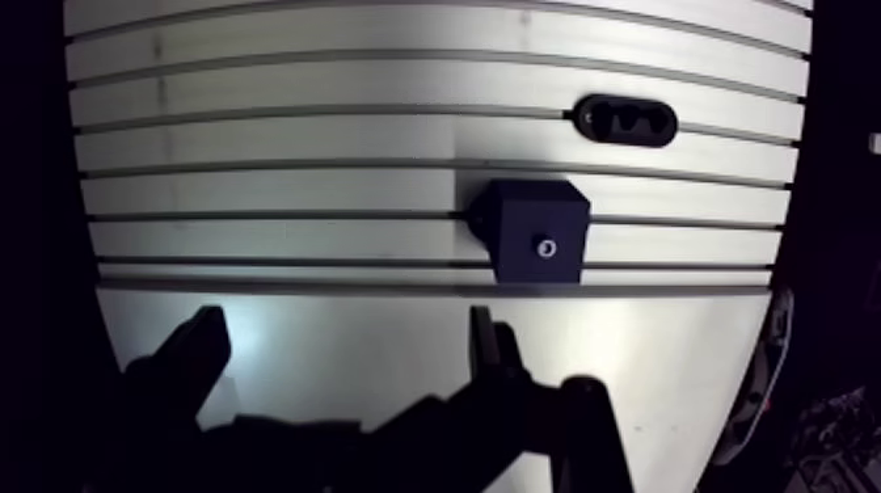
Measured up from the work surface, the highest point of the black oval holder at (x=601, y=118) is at 3.9 cm.
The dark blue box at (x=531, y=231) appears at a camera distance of 40.5 cm.
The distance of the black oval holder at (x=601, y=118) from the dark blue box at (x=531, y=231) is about 12.7 cm.
